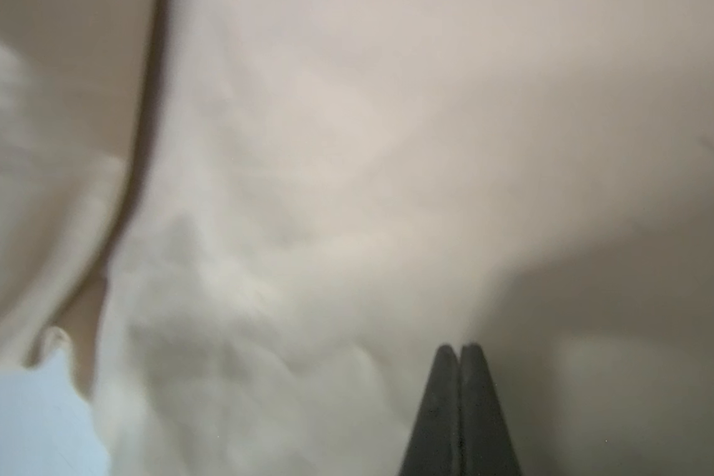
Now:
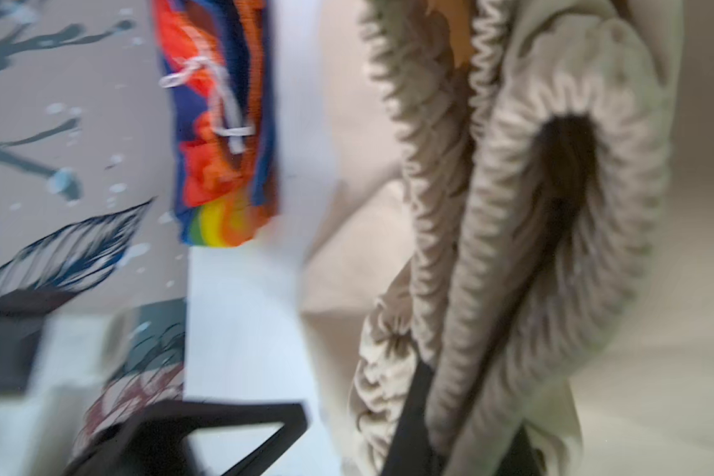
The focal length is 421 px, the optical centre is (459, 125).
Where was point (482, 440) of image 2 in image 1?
moved
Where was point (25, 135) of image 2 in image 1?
out of view
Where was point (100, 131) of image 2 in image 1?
out of view
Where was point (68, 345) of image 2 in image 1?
out of view
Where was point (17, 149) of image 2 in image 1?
out of view
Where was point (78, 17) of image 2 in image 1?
out of view
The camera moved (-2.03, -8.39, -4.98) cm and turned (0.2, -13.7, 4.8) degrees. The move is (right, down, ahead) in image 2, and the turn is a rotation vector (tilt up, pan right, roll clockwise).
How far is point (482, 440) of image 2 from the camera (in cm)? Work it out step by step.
Match in image 1: it moved, so can't triangulate
Depth ~ 6.7 cm
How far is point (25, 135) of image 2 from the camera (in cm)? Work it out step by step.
Match in image 1: out of view, so can't triangulate
Depth ~ 52.3 cm
